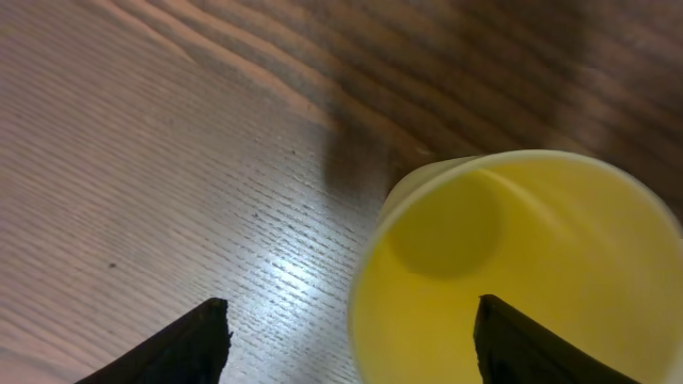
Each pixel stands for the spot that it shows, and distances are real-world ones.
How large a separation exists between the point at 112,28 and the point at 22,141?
7.5 centimetres

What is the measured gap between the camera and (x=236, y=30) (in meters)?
0.154

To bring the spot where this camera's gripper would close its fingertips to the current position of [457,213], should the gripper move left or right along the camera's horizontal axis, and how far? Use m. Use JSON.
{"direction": "right", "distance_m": 0.052}

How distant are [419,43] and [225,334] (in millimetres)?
133

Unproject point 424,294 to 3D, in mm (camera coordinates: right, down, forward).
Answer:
(37, 47, 158)

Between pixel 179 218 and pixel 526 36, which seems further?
pixel 179 218

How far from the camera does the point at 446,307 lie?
15.5cm

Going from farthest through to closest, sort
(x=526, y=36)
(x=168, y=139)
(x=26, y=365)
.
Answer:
(x=26, y=365)
(x=168, y=139)
(x=526, y=36)

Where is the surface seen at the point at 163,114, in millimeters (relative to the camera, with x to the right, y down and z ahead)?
(-86, -37, 164)

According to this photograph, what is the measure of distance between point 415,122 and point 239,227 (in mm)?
97

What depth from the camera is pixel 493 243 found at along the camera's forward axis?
0.157 meters

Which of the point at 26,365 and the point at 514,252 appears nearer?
the point at 514,252

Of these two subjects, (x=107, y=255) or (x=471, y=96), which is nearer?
(x=471, y=96)

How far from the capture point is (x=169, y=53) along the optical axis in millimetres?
158

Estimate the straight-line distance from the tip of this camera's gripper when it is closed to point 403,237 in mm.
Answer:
73

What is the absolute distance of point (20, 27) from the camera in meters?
0.162

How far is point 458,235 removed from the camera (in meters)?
0.159

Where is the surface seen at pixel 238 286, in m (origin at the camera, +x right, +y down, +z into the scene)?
(-0.053, 0.047, 0.175)

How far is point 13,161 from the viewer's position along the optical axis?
0.174 metres

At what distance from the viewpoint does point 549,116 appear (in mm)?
148

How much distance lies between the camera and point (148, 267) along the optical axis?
178 millimetres

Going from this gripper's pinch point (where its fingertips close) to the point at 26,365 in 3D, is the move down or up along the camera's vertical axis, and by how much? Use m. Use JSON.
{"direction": "down", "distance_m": 0.064}

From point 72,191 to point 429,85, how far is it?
0.183 meters

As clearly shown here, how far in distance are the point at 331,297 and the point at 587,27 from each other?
0.164 meters

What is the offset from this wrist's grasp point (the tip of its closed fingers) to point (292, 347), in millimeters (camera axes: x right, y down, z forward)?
(-25, 46, 84)

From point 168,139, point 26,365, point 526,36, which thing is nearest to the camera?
point 526,36

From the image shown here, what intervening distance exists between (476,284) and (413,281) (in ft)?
0.095
